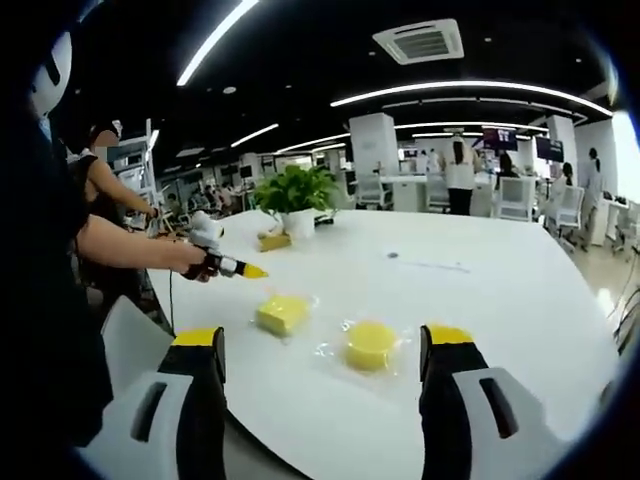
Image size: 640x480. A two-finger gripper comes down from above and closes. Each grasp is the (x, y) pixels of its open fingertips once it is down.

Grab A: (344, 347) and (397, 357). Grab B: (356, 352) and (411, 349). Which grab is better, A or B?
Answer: A

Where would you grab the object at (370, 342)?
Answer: [[344, 349], [398, 347]]

